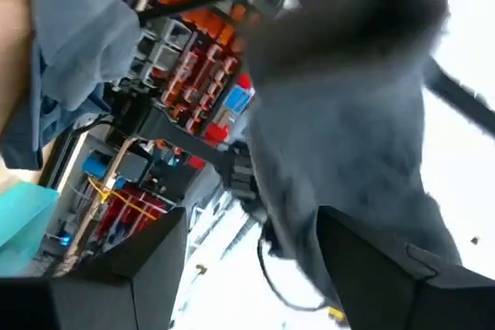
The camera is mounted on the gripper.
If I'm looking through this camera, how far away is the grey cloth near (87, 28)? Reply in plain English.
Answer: The grey cloth near (87, 28) sits about 0.359 metres away.
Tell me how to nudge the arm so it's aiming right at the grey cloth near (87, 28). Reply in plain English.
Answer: The offset is 0.173 metres left and 0.087 metres up.
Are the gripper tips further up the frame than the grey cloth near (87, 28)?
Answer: No.
